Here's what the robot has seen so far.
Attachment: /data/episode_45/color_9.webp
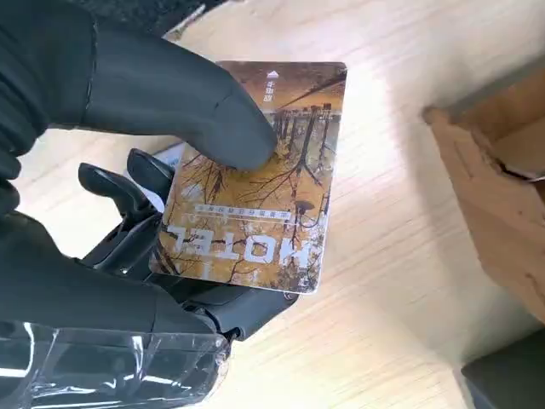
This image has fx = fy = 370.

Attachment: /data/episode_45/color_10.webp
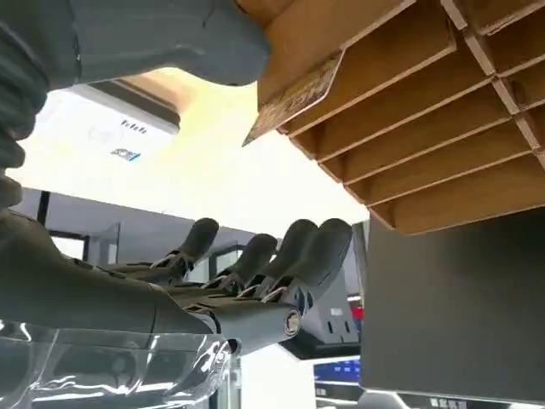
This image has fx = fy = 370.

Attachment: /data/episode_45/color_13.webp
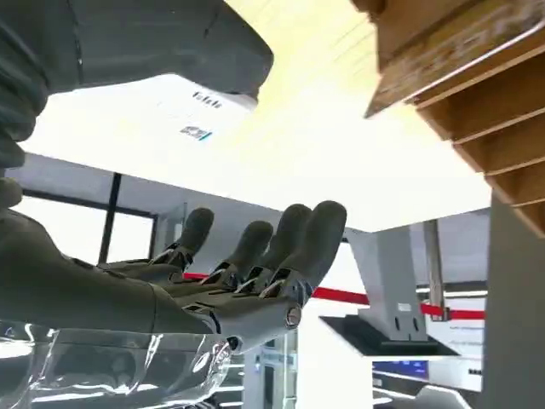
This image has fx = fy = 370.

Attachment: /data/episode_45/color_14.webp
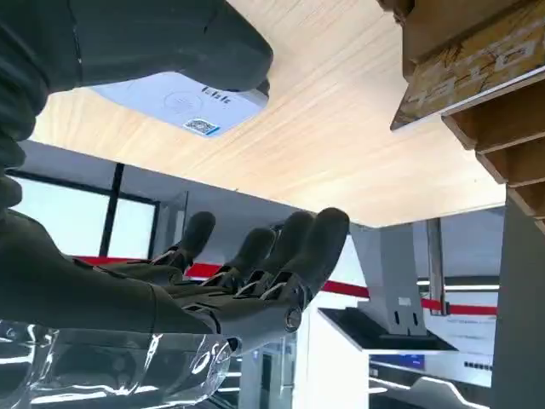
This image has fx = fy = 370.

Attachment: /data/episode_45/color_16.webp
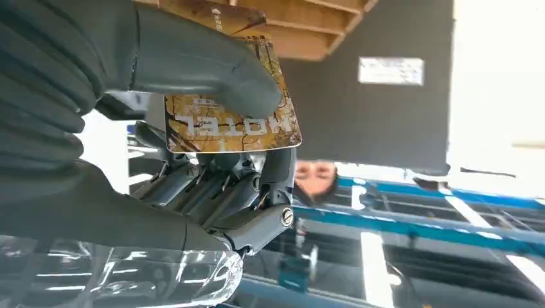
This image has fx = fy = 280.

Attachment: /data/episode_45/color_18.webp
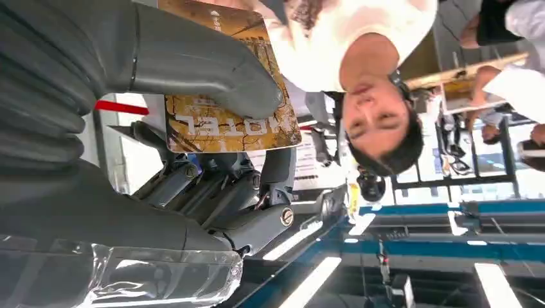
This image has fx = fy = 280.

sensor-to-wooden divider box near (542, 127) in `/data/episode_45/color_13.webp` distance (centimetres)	15
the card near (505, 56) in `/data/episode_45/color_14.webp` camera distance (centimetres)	10
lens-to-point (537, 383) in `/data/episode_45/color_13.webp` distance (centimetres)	20
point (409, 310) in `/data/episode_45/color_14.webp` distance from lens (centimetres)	137
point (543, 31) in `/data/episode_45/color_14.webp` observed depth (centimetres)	9
